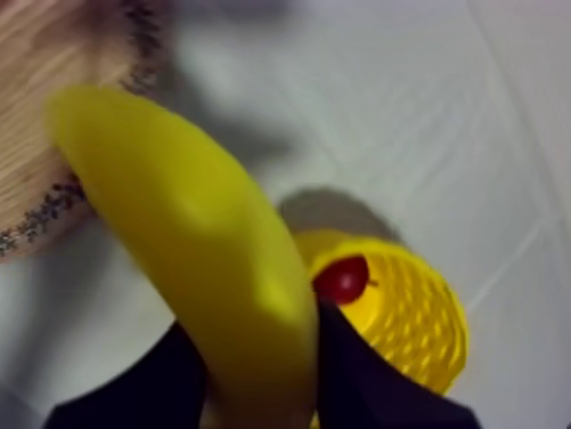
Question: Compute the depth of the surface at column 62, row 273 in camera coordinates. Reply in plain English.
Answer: Estimated at 11.7 inches.

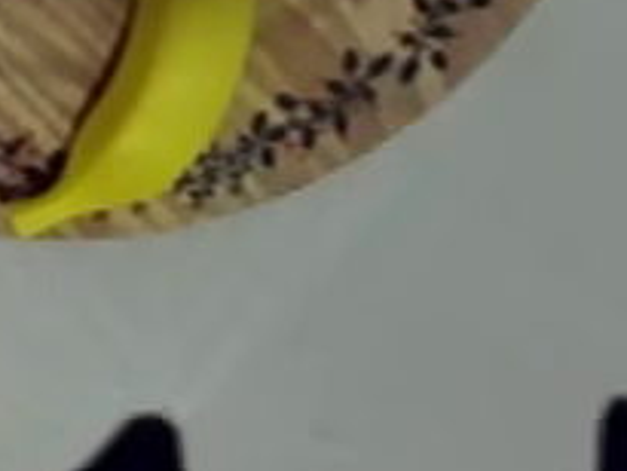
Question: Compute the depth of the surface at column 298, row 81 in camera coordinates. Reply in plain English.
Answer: Estimated at 13.7 inches.

